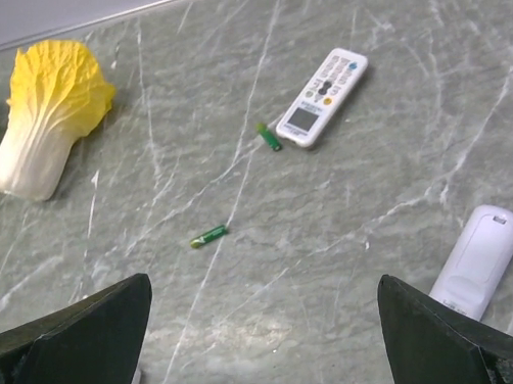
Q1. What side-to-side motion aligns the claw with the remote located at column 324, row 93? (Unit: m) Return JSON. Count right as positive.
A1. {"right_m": 0.06}

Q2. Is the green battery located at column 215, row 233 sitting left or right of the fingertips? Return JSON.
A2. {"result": "left"}

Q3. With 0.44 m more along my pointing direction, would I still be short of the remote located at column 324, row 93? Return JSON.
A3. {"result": false}

